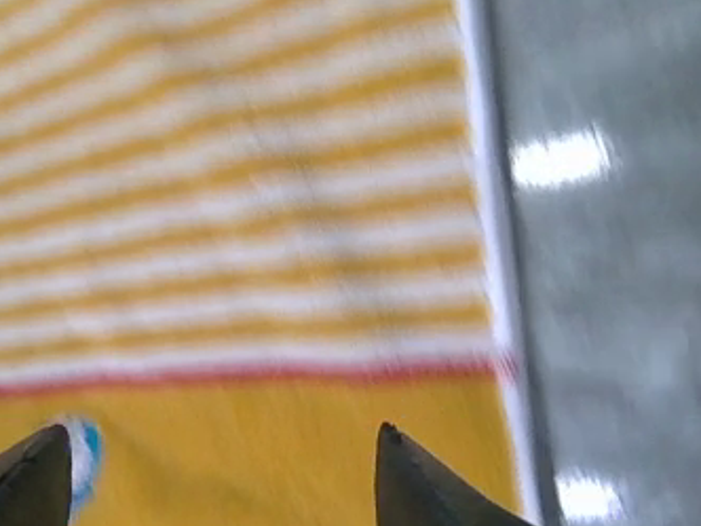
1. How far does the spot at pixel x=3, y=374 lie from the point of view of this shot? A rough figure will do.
The spot at pixel x=3, y=374 sits about 31cm away.
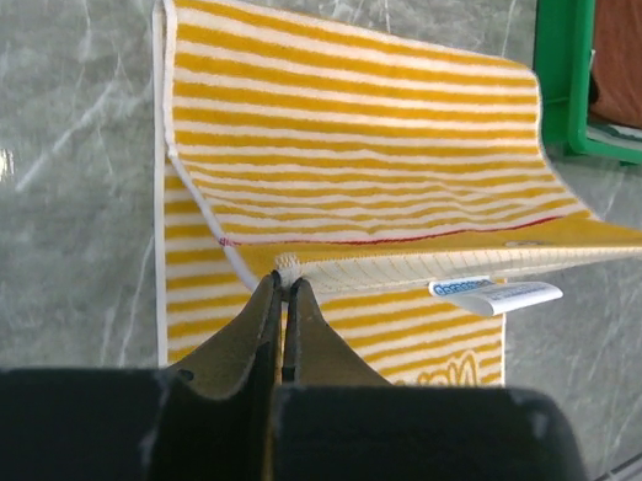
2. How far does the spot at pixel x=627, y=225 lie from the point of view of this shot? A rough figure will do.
The spot at pixel x=627, y=225 sits about 64cm away.
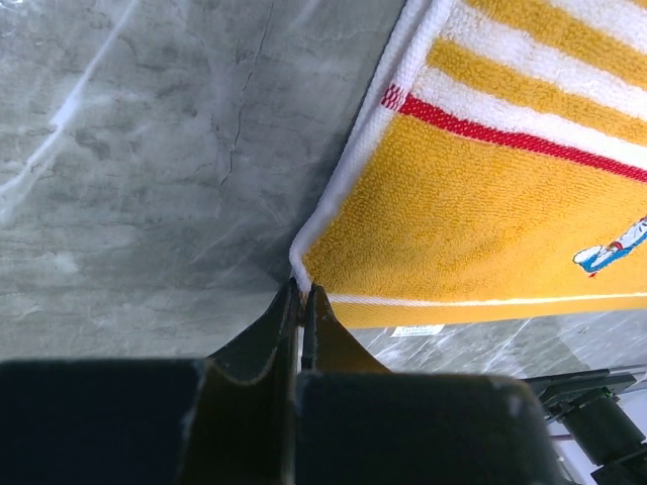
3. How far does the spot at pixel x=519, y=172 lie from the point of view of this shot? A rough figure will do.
The spot at pixel x=519, y=172 sits about 14cm away.
